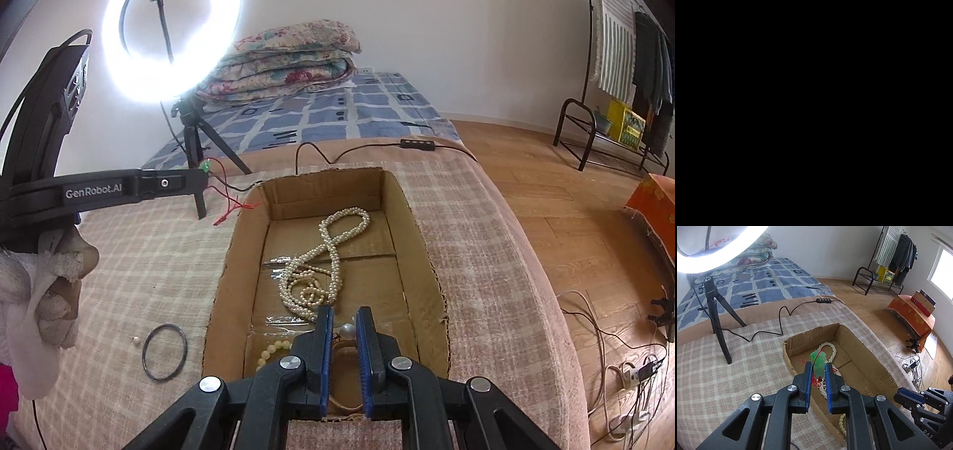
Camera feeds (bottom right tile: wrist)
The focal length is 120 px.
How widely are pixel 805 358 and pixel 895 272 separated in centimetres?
247.0

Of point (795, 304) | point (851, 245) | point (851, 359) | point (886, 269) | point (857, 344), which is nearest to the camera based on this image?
point (857, 344)

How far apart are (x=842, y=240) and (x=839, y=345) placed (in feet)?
5.70

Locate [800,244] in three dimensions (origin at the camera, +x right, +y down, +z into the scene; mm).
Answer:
(-191, -1157, 1104)

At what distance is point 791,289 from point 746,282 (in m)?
0.30

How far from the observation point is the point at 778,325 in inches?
13.47

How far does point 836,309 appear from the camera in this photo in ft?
1.50

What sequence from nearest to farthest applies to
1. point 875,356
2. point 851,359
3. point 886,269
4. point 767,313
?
point 875,356 < point 851,359 < point 767,313 < point 886,269

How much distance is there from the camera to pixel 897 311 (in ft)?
4.14

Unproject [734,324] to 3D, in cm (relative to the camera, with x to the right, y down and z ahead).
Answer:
(-25.3, -4.0, 30.5)

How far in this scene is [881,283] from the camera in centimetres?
165.3

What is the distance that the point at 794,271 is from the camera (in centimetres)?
78.6

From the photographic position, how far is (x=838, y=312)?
445 millimetres

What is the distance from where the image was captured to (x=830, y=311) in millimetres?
442

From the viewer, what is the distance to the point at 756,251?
0.61 metres

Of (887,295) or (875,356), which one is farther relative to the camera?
(887,295)

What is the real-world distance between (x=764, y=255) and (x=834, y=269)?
48.41 inches

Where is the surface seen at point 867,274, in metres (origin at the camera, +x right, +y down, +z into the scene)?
(0.929, -1.113, 1.691)

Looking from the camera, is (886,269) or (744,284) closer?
(744,284)

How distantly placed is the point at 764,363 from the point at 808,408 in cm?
21.7

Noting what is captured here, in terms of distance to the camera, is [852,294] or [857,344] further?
[852,294]

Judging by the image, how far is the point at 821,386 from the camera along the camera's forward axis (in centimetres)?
23.0

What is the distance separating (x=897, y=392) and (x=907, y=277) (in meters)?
3.13
